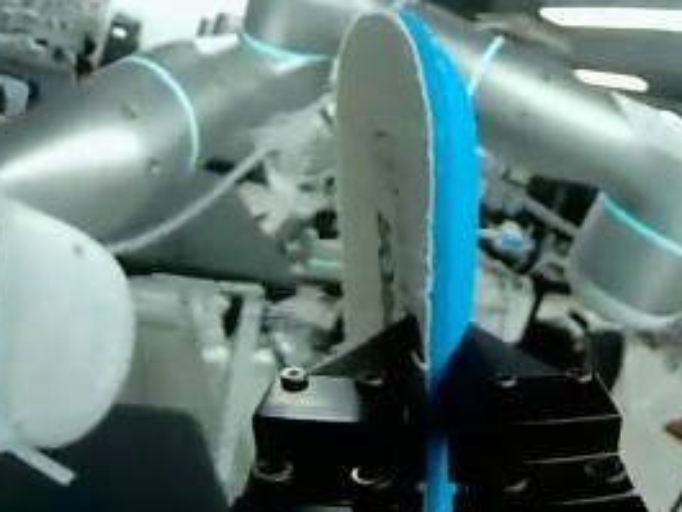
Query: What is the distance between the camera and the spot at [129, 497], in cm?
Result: About 58 centimeters from the camera.
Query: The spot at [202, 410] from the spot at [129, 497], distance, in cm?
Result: ~140 centimeters
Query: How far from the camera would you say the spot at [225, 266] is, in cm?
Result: 148 centimeters, roughly.
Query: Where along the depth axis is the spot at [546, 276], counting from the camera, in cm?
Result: Depth: 226 centimeters.
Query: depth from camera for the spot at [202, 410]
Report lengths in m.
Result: 1.93 meters from the camera.
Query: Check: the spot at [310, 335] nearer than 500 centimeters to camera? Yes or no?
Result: yes
